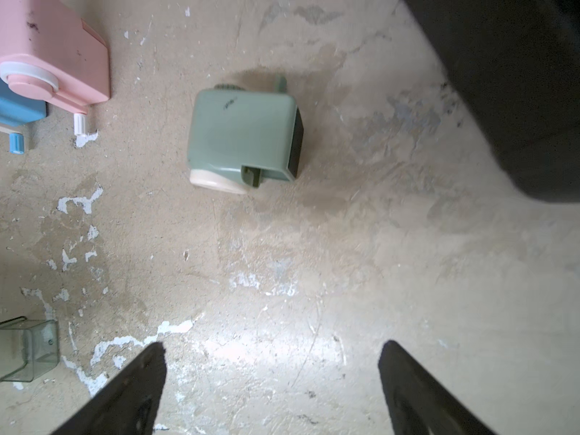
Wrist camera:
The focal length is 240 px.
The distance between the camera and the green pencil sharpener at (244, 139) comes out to 6.5 inches.
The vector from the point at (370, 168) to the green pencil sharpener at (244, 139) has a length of 4.3 inches.
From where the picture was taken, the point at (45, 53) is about 7.0 inches away.
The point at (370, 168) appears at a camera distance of 8.3 inches.
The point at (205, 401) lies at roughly 8.9 inches from the camera.
